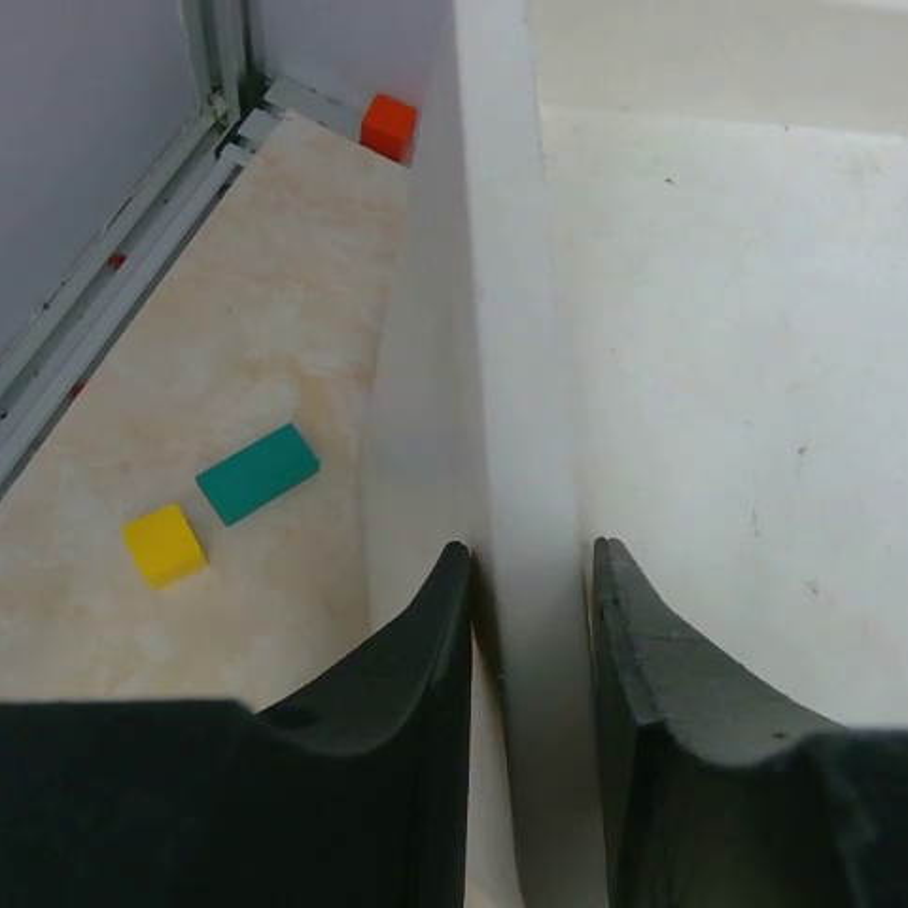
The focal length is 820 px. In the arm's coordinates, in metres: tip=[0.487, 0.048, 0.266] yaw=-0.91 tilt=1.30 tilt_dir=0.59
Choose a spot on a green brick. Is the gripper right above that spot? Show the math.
Green brick: at (275, 464)
Going straight down, the gripper lands at: (541, 560)
Error right in the image ~ -0.064 m
Error up in the image ~ 0.105 m
Image right, in the arm's axes = (cos(yaw), sin(yaw)) = (cos(-0.91), sin(-0.91)) = (0.614, -0.790)
Image up, in the arm's axes = (-sin(yaw), cos(yaw)) = (0.790, 0.614)
Move = error right * image right + error up * image up = -0.064 * (0.614, -0.790) + 0.105 * (0.790, 0.614) = (0.044, 0.115) m
Target = tip + move = (0.487, 0.048) + (0.044, 0.115) = (0.531, 0.163) m
Distance to move = sqrt(0.044**2 + 0.115**2) = 0.123 m
Lined up (within 0.02 m)? 0.123 >= 0.02, so no
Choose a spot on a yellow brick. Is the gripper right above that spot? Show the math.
Yellow brick: at (163, 543)
Going straight down, the gripper lands at: (541, 560)
Error right in the image ~ -0.104 m
Error up in the image ~ 0.060 m
Image right, in the arm's axes = (cos(yaw), sin(yaw)) = (cos(-0.91), sin(-0.91)) = (0.614, -0.790)
Image up, in the arm's axes = (-sin(yaw), cos(yaw)) = (0.790, 0.614)
Move = error right * image right + error up * image up = -0.104 * (0.614, -0.790) + 0.060 * (0.790, 0.614) = (-0.016, 0.119) m
Target = tip + move = (0.487, 0.048) + (-0.016, 0.119) = (0.471, 0.167) m
Distance to move = sqrt((-0.016)**2 + 0.119**2) = 0.120 m
Lined up (within 0.02 m)? 0.120 >= 0.02, so no
